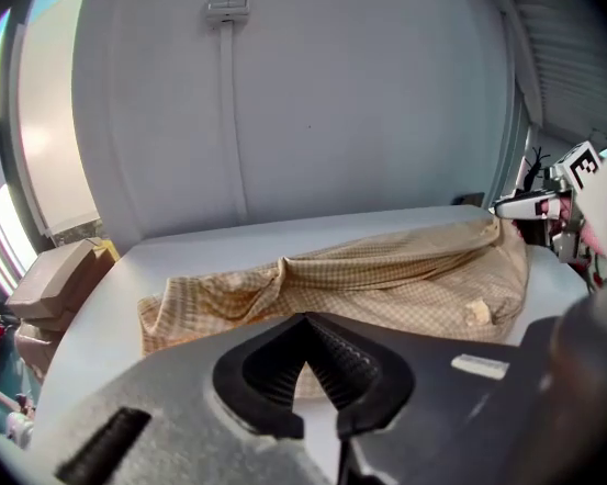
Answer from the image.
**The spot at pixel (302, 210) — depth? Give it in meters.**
Maybe 0.442 m.

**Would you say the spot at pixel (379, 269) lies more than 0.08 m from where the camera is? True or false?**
True

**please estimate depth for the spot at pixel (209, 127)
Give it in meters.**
Estimated at 0.270 m.

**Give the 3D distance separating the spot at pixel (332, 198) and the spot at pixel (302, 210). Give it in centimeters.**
Somewhere around 9.2 cm.

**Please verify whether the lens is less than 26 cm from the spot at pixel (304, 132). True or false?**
False

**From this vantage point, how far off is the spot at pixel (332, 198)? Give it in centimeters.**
Its depth is about 45.2 cm.

